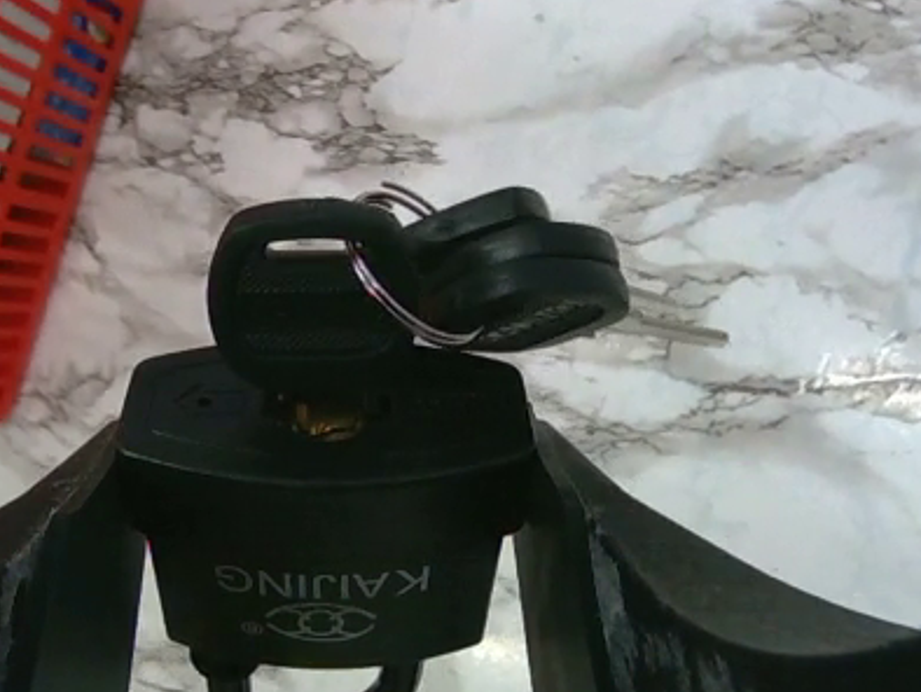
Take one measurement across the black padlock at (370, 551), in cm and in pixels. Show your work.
True size: about 5.0 cm
Endpoints: (153, 551), (499, 551)
Size in the image = 499 - 153 = 346 px
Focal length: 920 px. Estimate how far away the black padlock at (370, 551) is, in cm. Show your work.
Depth = focal length * true size / size in the image = 920 * 5.0 / 346 = 13.3 cm
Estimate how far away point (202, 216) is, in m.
0.497
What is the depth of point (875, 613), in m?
0.361
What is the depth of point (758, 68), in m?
0.397
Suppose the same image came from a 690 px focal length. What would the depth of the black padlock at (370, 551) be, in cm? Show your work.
Depth = focal length * true size / size in the image = 690 * 5.0 / 346 = 10.0 cm
